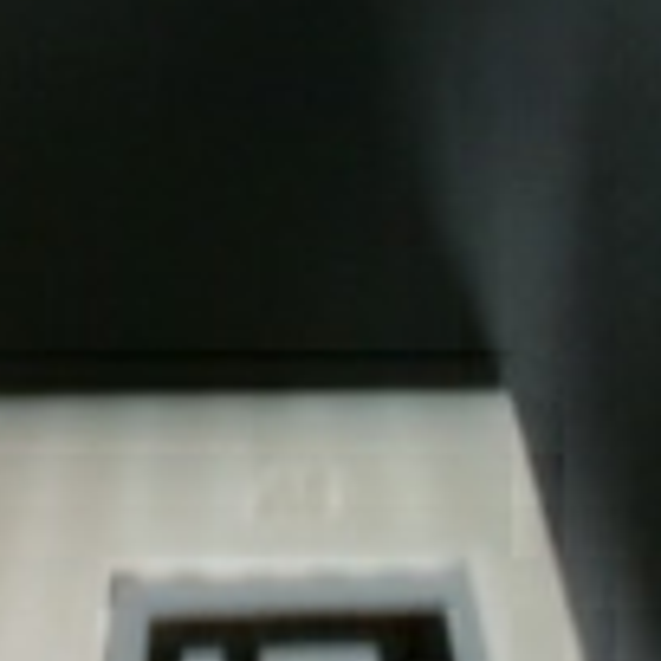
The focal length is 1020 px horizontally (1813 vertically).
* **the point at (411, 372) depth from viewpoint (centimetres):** 8
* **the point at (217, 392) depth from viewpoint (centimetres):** 8
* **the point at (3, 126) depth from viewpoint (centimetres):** 8
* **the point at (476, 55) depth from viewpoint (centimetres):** 8
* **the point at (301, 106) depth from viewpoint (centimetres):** 8
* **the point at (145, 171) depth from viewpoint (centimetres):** 8
